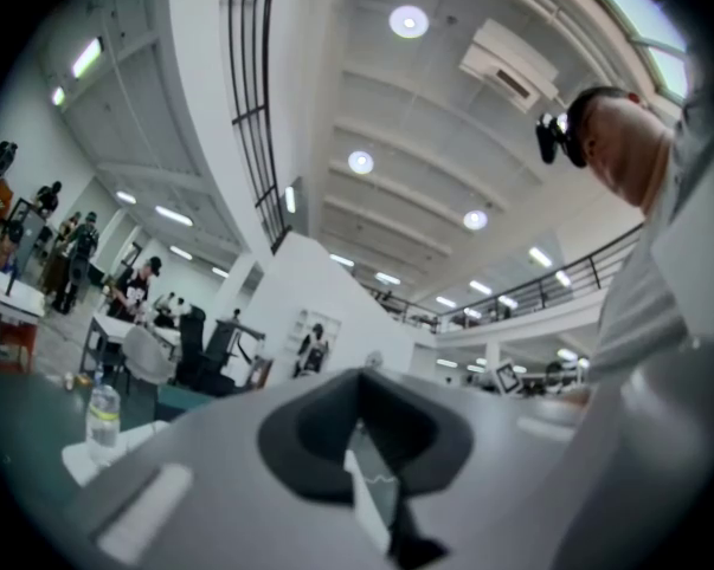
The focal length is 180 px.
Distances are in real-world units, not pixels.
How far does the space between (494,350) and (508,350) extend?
1130mm

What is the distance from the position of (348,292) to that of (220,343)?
111.04 inches

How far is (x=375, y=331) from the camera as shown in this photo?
408.2 cm

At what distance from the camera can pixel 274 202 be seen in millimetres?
3381

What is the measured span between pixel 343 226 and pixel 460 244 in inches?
187.94

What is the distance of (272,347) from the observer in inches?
131.11

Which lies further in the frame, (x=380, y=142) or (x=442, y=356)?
(x=442, y=356)

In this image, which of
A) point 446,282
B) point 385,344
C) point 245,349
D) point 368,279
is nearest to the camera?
point 245,349

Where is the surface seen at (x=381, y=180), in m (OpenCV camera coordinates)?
(0.781, -3.288, 5.074)

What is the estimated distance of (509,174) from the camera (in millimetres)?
3435

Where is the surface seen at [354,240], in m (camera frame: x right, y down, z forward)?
(-0.108, -2.018, 7.937)

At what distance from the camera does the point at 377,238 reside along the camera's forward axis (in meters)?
7.369

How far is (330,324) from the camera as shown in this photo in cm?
382.4

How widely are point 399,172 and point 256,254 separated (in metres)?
4.577

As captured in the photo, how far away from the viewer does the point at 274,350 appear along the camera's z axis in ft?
10.858

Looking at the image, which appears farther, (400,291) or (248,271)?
(400,291)

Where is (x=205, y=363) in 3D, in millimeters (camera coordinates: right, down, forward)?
(-1376, 727, 1265)

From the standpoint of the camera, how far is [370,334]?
158.22 inches

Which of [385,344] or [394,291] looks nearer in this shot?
[385,344]

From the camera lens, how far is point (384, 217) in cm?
643.1

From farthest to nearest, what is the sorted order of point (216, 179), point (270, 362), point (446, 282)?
1. point (446, 282)
2. point (270, 362)
3. point (216, 179)

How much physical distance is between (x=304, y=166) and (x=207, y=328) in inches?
160.52

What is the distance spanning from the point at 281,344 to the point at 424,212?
586.9 cm
